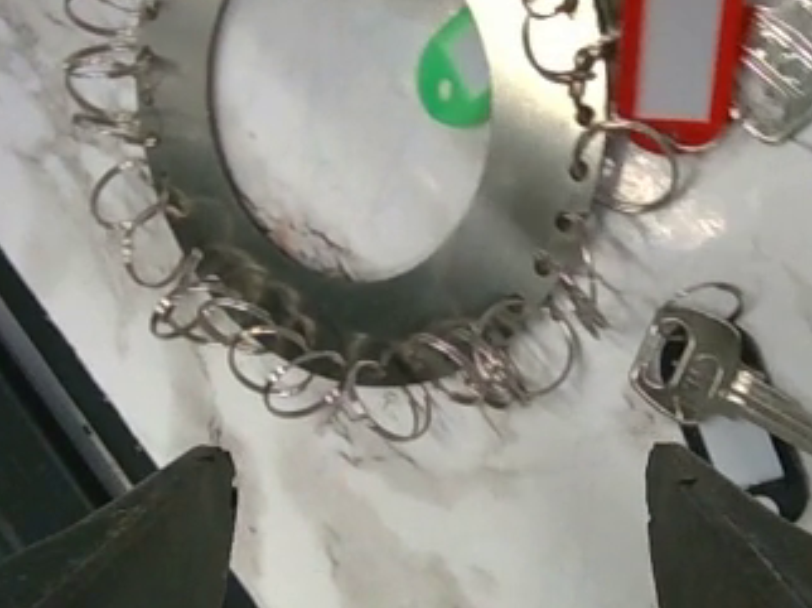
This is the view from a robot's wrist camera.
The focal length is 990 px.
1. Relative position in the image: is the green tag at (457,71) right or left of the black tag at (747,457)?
left
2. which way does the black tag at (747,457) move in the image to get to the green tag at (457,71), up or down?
up
